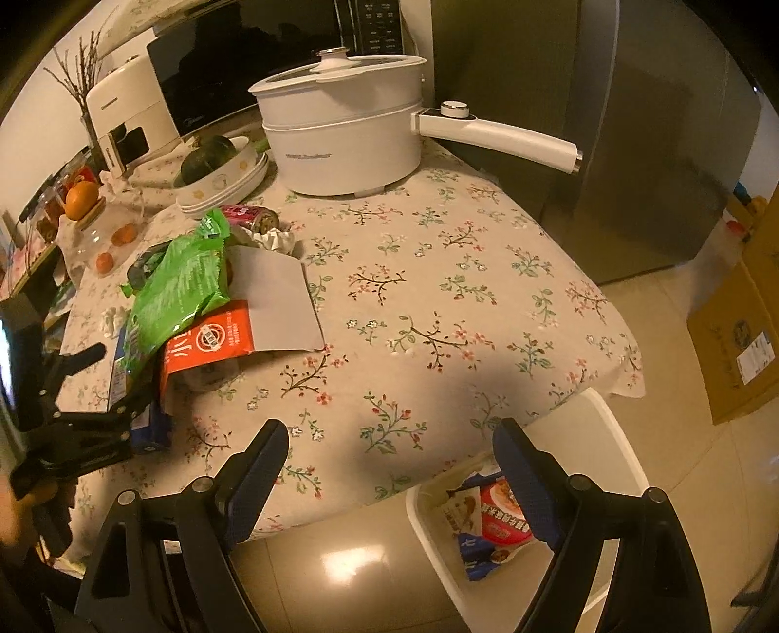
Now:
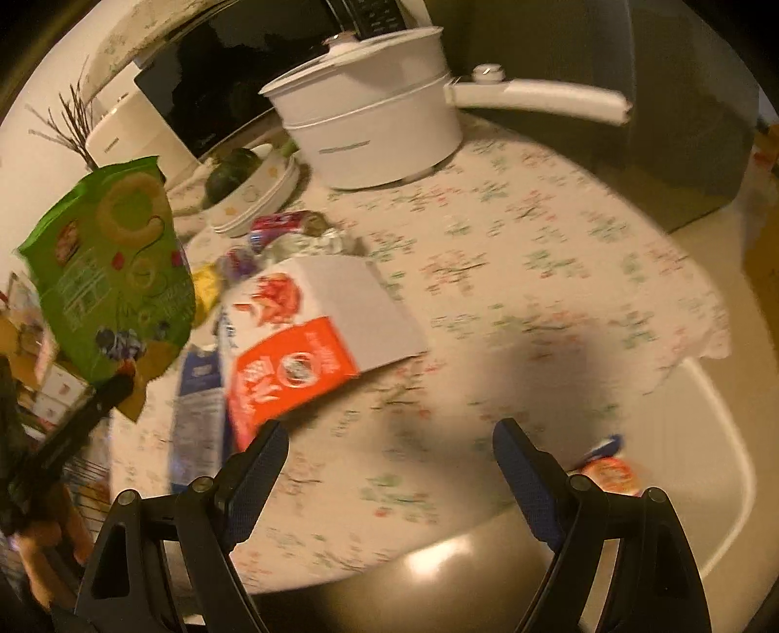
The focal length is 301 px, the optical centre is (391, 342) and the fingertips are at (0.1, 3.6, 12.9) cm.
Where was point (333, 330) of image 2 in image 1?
[248, 312]
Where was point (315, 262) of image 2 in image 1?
[254, 254]
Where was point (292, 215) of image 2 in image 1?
[250, 209]
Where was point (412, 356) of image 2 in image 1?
[321, 349]
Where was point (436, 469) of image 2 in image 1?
[325, 448]
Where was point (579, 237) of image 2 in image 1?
[499, 268]
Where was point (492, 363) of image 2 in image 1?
[389, 365]
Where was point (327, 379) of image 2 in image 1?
[229, 349]
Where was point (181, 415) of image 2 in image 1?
[118, 372]
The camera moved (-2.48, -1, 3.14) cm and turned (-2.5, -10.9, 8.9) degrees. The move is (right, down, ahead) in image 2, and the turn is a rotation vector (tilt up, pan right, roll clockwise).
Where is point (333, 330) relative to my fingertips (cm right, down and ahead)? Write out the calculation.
In image 1: (248, 312)
Lens distortion: too large to triangulate
Estimated depth ~ 20.0 cm
Right of the camera = (x - centre x) * depth / focal length = (333 - 391) * 20.0 / 301 = -3.9 cm
Down from the camera = (y - centre y) * depth / focal length = (330 - 342) * 20.0 / 301 = -0.8 cm
Offset = (right, down, depth) - fingertips = (-3.9, -0.8, 20.0) - (0.1, 3.6, 12.9) = (-4.0, -4.4, 7.1) cm
Is that point where the fingertips would close? no
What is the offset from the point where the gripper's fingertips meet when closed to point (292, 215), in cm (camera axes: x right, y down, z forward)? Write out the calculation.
In image 1: (250, 209)
Lens distortion: too large to triangulate
Estimated depth ~ 28.4 cm
Right of the camera ~ -10.4 cm
Down from the camera ~ -13.3 cm
Offset = (right, down, depth) - fingertips = (-10.4, -13.3, 28.4) - (0.1, 3.6, 12.9) = (-10.5, -16.9, 15.5) cm
Is that point where the fingertips would close? no
